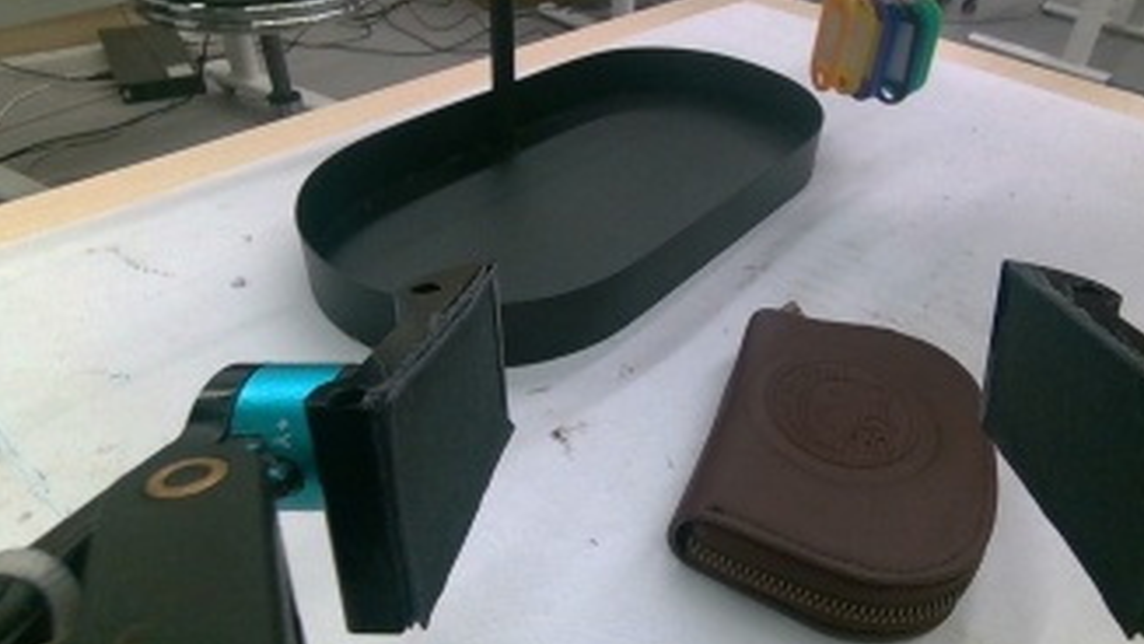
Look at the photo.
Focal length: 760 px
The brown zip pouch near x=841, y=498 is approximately 83 mm in width.
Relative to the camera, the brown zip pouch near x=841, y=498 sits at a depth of 212 mm.
